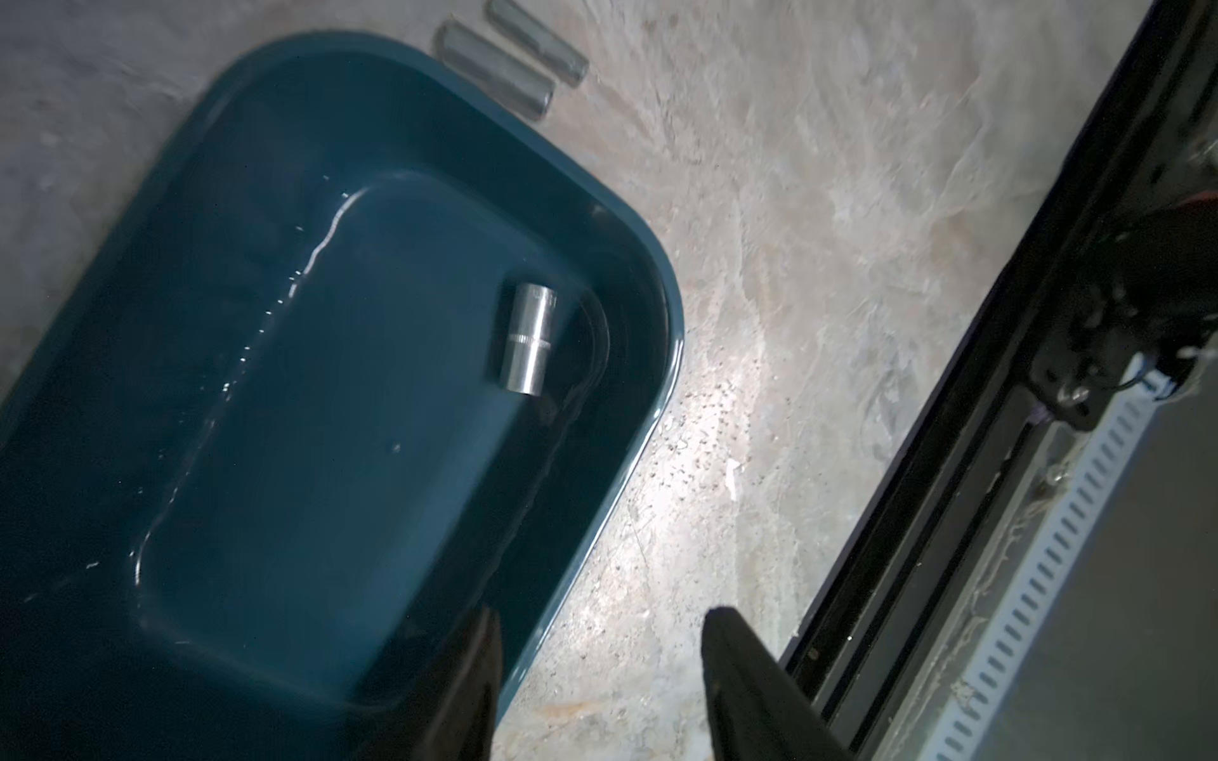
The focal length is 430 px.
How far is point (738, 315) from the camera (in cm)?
23.3
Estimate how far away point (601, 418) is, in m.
0.20
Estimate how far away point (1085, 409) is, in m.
0.26
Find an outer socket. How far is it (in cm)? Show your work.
Position in the image: (530, 323)
Edge pixels: (519, 392), (538, 285)
Apparent size = sqrt((538 - 519)**2 + (392 - 285)**2) = 109 px
Real size ~ 4.8 cm
Distance from the camera = focal length * real size / apparent size = 430 * 4.8 / 109 = 18.9 cm
